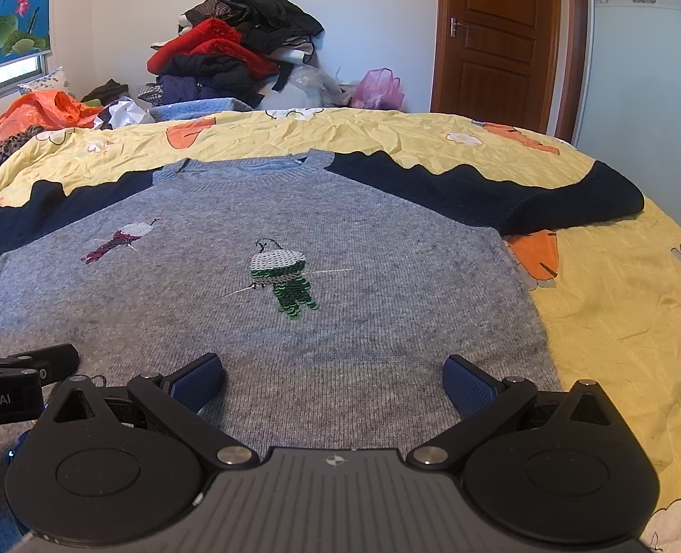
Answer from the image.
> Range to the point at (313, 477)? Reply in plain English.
Roughly 5.0 cm from the viewpoint.
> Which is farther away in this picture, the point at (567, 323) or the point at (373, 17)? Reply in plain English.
The farther one is the point at (373, 17).
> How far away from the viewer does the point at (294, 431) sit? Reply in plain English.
11.7 cm, roughly.
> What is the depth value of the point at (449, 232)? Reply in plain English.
Somewhere near 22.9 cm.
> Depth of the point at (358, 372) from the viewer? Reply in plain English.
I'd say 14.0 cm.
